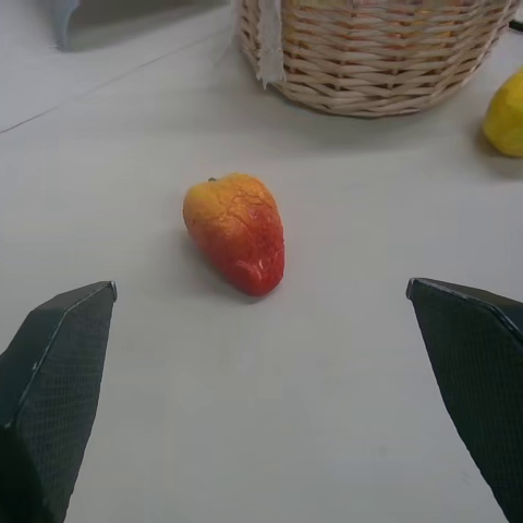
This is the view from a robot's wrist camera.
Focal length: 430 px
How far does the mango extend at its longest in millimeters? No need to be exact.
It measures roughly 71 mm.
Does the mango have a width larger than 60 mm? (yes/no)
No
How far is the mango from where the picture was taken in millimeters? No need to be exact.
About 230 mm.
